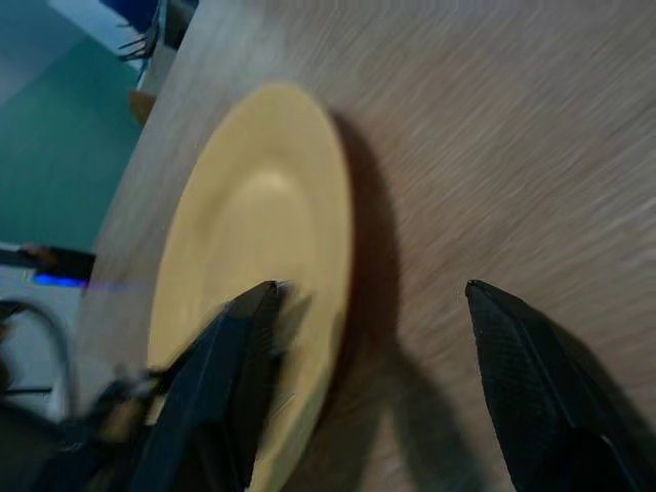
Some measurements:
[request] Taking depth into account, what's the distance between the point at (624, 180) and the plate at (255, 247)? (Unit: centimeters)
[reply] 15.6
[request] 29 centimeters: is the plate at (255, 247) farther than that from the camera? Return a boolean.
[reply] False
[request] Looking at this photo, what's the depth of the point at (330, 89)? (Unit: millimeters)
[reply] 199
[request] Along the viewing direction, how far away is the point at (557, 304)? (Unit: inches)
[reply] 3.8
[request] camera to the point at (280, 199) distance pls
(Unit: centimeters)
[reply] 19.6
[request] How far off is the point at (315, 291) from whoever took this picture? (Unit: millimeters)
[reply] 144
